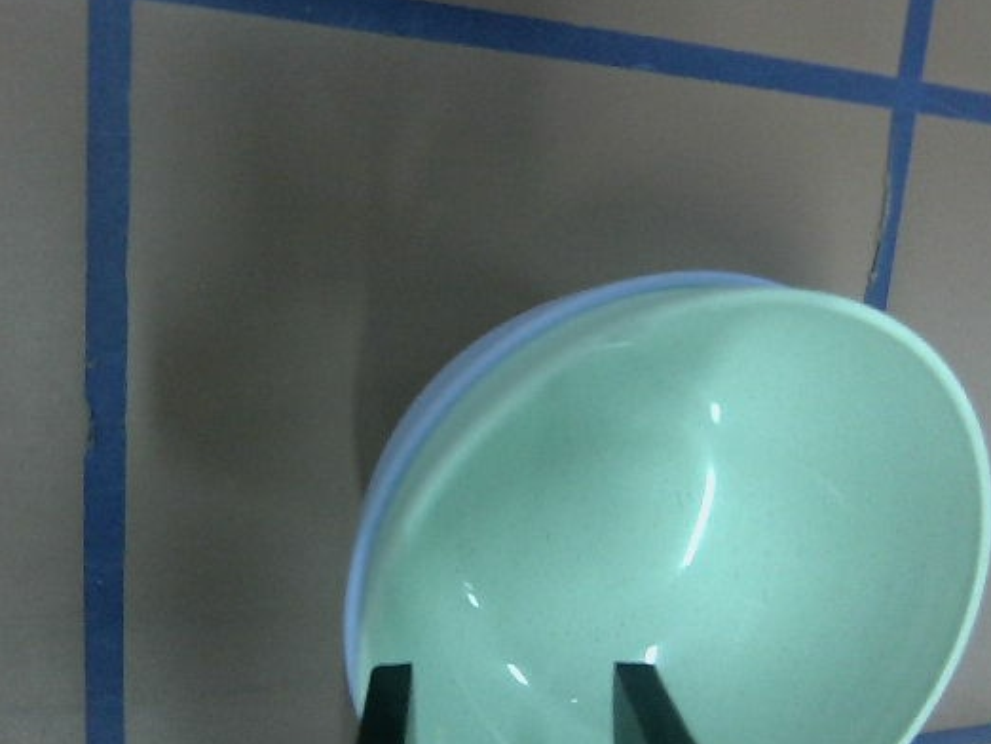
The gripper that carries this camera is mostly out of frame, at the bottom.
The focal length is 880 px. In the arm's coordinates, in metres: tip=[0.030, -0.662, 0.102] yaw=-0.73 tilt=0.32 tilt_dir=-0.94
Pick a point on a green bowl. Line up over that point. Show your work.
Green bowl: at (716, 479)
Spot straight below the gripper: (406, 573)
Error right in the image ~ 0.098 m
Error up in the image ~ 0.014 m
Image right, in the arm's axes = (cos(yaw), sin(yaw)) = (cos(-0.73), sin(-0.73)) = (0.745, -0.667)
Image up, in the arm's axes = (-sin(yaw), cos(yaw)) = (0.667, 0.745)
Move = error right * image right + error up * image up = 0.098 * (0.745, -0.667) + 0.014 * (0.667, 0.745) = (0.082, -0.055) m
Target = tip + move = (0.030, -0.662) + (0.082, -0.055) = (0.112, -0.717) m
Length of the move = sqrt(0.082**2 + (-0.055)**2) = 0.099 m
Lined up already (within 0.02 m)? 0.099 >= 0.02, so no
